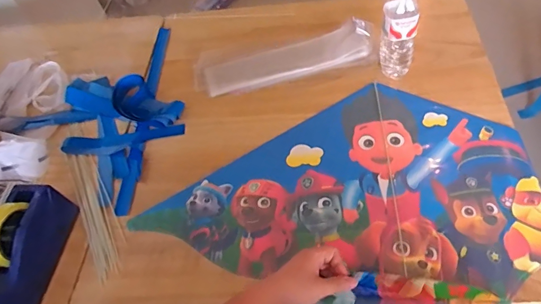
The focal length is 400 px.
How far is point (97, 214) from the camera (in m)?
0.77
